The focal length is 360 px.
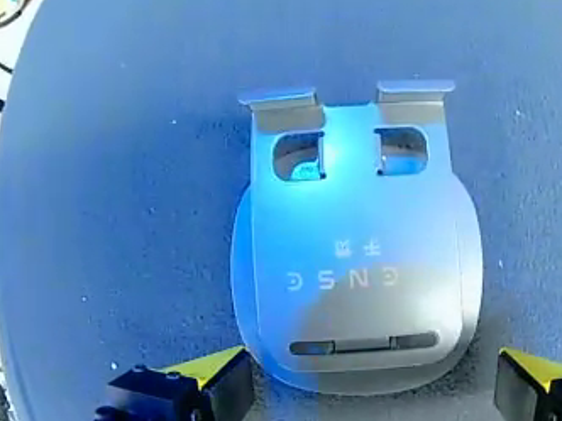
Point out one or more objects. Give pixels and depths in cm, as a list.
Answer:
- silver metal phone stand [358, 254]: 9.6 cm

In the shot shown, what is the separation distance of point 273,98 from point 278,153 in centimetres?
1.9

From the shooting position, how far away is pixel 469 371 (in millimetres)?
100

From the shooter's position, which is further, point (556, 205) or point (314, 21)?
point (314, 21)

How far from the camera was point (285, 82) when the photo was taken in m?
0.127

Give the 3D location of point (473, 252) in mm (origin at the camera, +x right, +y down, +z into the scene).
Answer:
(62, 14, 104)

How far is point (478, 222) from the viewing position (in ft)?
0.348

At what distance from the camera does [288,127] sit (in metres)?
0.104

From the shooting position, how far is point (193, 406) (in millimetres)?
76

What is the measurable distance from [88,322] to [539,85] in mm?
209

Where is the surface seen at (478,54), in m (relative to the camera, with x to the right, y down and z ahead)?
(0.072, -0.062, 0.113)

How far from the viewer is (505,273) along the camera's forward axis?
0.102 metres

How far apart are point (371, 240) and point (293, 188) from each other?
0.027 meters

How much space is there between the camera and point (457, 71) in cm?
11.4

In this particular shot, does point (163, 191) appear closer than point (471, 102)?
No

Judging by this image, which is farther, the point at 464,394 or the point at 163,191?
the point at 163,191

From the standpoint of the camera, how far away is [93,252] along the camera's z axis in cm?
13.7

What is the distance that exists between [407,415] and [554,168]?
0.346 ft
